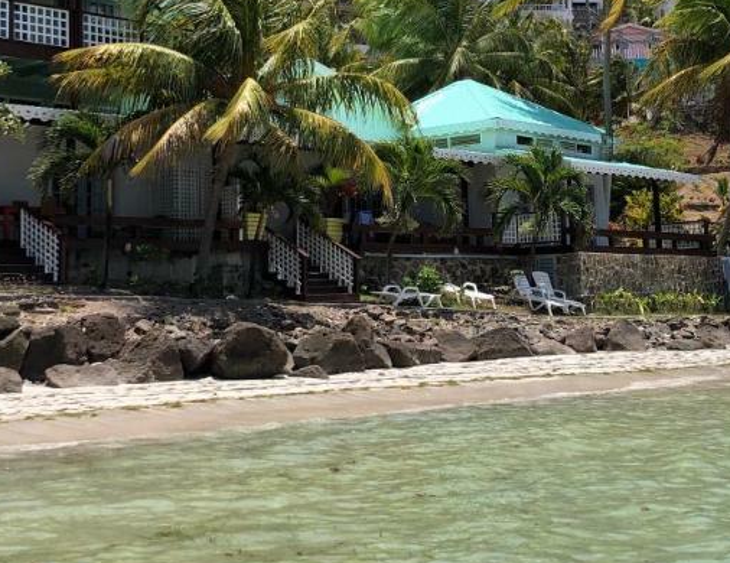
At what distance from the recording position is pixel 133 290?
21.6m

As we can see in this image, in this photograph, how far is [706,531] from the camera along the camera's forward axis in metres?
8.02

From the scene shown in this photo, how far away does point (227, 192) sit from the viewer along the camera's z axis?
2490cm

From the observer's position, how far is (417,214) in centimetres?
2971

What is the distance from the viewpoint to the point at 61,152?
21.2 m

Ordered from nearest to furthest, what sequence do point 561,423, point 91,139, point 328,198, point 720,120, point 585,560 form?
point 585,560
point 561,423
point 91,139
point 328,198
point 720,120

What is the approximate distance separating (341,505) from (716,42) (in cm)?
2303

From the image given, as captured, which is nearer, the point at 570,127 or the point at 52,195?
the point at 52,195

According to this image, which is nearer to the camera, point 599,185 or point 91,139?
point 91,139

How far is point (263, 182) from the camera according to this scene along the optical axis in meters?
22.6

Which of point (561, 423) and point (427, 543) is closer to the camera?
point (427, 543)

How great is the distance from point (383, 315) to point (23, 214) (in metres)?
6.37

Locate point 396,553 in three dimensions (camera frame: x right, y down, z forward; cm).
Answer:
(19, 157, 753)

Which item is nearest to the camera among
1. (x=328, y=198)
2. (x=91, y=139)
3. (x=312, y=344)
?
(x=312, y=344)

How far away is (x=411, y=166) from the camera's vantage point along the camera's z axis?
24.0m

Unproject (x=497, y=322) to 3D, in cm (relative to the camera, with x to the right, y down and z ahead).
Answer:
(232, 70, 2212)

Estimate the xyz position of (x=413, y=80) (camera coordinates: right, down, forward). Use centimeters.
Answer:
(148, -619, 3812)

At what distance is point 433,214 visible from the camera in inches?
1173

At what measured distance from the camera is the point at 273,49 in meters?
20.4

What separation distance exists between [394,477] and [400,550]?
2.49 m

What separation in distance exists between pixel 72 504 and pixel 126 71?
12.0 metres

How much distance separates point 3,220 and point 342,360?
7.66 meters

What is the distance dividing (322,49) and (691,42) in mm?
10842
